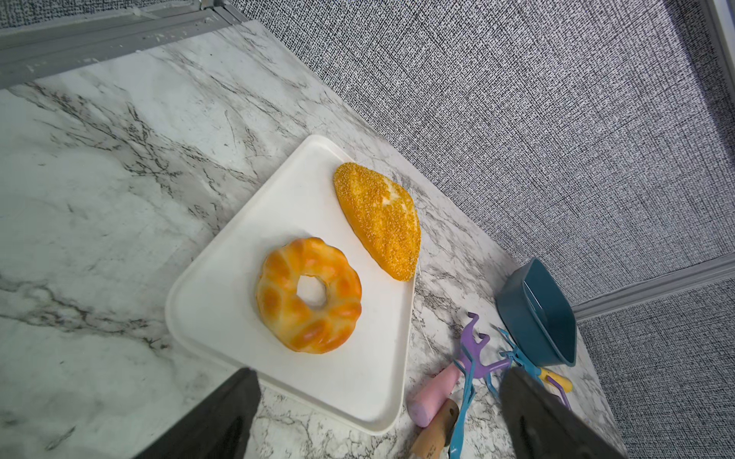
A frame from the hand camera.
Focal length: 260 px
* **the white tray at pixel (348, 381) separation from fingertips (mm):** 165
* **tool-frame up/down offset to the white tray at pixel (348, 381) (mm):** down: 134
